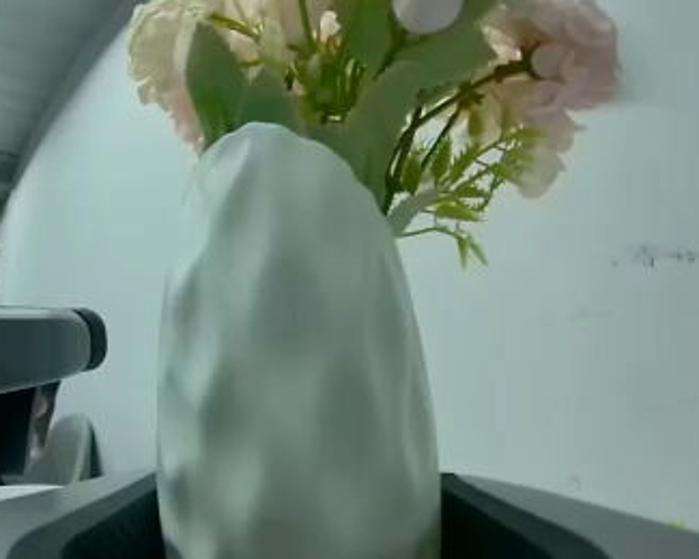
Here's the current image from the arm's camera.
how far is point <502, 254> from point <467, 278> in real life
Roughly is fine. approximately 4 cm
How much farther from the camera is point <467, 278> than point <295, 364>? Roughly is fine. approximately 26 cm
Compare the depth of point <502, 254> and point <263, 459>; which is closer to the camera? point <263, 459>
